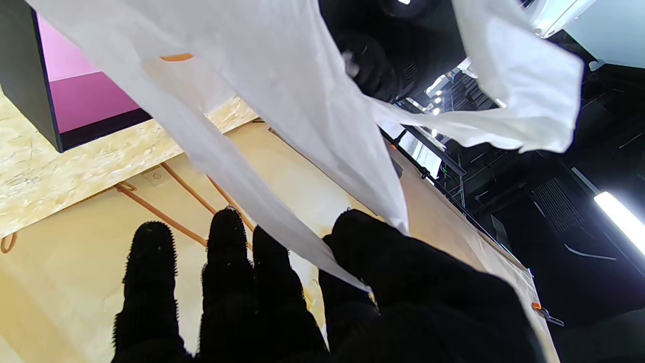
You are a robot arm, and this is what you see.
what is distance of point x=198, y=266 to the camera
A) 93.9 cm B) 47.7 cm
B) 47.7 cm
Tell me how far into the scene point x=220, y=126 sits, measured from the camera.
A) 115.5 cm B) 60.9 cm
B) 60.9 cm
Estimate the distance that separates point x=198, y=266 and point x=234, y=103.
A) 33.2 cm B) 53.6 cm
A) 33.2 cm
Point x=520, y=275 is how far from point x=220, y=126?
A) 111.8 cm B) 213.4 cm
A) 111.8 cm
